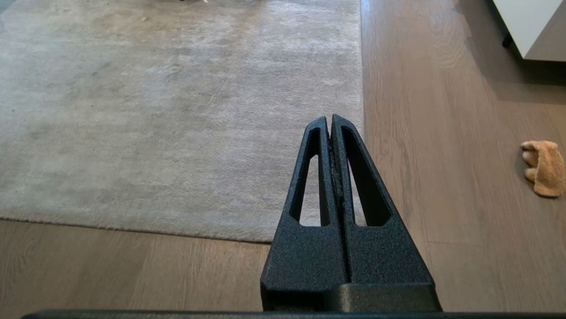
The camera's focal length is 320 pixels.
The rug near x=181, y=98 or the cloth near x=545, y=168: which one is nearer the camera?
the cloth
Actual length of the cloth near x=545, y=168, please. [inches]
5.5 inches
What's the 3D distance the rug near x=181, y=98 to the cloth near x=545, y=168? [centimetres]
101.8 centimetres
